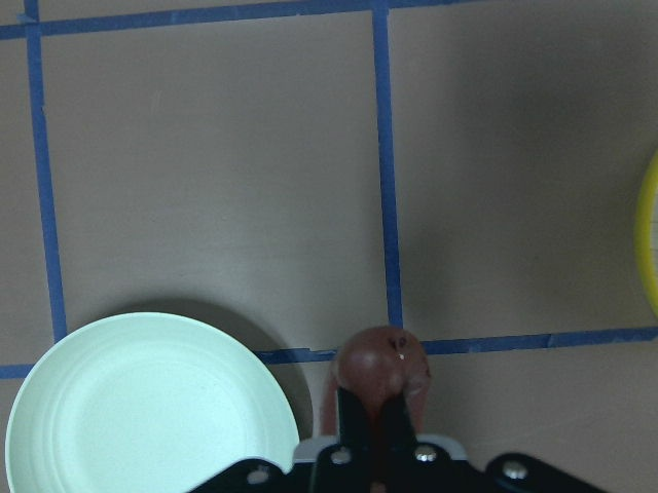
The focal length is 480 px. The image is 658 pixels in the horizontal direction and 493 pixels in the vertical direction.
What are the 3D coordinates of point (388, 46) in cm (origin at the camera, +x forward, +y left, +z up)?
(32.3, -3.8, 13.7)

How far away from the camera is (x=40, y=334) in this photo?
34.0cm

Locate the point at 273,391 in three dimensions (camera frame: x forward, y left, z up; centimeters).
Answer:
(31.5, 3.8, -9.5)

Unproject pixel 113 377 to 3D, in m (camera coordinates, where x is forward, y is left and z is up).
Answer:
(0.335, 0.153, -0.091)

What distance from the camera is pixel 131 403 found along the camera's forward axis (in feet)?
1.101

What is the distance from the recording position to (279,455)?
1.068 feet

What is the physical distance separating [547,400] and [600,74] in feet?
0.744

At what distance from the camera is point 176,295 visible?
33.7cm

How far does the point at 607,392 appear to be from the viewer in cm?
33.4

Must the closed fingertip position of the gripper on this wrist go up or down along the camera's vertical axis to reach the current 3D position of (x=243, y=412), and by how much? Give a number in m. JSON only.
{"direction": "down", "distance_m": 0.057}

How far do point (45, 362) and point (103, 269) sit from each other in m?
0.070

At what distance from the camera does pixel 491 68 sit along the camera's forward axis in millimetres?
322

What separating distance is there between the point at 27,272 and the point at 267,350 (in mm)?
180

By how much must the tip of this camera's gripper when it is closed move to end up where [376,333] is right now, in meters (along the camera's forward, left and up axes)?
(0.001, -0.003, 0.029)

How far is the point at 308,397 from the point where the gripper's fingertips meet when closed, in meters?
0.187

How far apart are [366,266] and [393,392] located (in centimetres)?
19.2

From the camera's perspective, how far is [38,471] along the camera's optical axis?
329 millimetres

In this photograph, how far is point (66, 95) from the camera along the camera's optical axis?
1.082 feet

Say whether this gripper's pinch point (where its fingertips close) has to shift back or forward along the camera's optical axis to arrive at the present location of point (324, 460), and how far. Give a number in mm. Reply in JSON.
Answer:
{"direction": "back", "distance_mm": 47}

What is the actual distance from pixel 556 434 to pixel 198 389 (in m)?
0.254

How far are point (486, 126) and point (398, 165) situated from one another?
0.065m

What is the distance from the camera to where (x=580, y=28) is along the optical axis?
0.319 metres
